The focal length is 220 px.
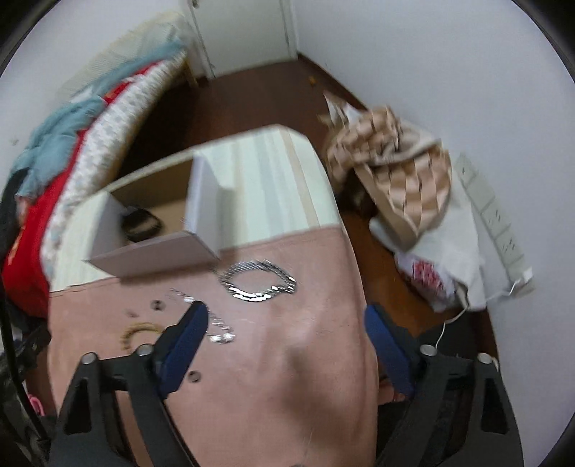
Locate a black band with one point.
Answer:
[140, 224]

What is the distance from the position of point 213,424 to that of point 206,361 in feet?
0.25

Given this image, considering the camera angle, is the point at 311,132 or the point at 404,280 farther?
the point at 311,132

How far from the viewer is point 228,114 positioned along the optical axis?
1210 millimetres

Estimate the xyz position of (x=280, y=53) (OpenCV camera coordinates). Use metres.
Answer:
(-0.049, -1.894, 1.593)

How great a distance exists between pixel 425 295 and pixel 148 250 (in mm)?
660

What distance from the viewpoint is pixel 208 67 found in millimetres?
1557

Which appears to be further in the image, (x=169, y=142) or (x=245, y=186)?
(x=169, y=142)

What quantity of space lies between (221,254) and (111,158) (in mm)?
617

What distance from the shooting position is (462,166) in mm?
480

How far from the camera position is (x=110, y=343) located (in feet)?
0.71

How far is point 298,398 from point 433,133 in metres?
0.82

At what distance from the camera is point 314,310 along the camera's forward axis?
0.21 m

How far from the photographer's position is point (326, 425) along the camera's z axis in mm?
158

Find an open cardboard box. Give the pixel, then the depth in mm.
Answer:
(154,251), 206 mm

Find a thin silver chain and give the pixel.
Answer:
(219, 329)

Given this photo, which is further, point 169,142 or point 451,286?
point 169,142

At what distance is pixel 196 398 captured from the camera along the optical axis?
18.1 centimetres

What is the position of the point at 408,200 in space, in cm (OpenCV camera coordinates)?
(33.7, -11.8, 53.2)

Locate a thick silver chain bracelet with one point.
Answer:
[257,282]

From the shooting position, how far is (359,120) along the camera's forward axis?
1.924 ft

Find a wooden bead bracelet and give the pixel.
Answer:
(138, 330)
